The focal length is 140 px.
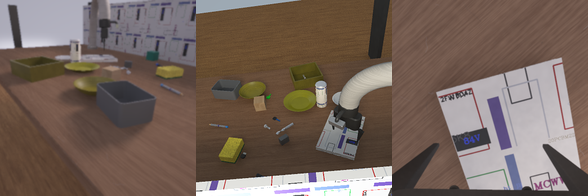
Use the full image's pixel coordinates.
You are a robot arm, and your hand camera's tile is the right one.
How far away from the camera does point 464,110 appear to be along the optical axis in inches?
6.86

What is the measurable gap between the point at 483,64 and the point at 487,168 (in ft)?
0.46

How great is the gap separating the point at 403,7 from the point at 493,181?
25.0 cm

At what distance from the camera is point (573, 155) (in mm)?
189

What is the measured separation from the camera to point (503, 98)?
173mm

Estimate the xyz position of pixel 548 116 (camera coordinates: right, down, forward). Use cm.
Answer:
(7.5, 2.4, 17.8)

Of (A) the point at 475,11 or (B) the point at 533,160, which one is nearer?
(A) the point at 475,11

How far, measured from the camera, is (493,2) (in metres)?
0.17

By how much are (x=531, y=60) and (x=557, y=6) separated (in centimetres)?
7.0

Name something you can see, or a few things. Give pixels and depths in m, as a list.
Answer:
- book [512,127]: 0.180 m

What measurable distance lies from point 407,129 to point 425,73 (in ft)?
0.28

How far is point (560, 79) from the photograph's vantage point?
17.0 centimetres

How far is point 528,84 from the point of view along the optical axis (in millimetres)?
170

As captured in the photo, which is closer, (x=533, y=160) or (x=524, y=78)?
(x=524, y=78)

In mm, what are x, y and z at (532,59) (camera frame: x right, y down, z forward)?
(54, -49, 180)

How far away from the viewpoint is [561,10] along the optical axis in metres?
0.17

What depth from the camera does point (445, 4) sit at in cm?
16.6
